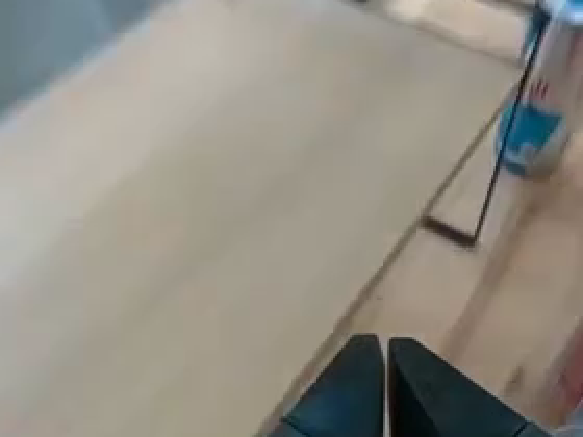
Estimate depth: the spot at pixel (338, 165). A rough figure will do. Estimated at 31 centimeters.
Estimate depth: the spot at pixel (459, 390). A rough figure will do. Estimated at 8 centimeters.
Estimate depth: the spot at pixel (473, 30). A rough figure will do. Estimated at 62 centimeters.
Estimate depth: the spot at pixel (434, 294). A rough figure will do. Estimated at 43 centimeters.
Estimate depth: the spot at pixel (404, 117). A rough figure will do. Estimated at 33 centimeters.
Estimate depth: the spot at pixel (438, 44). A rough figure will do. Estimated at 37 centimeters.
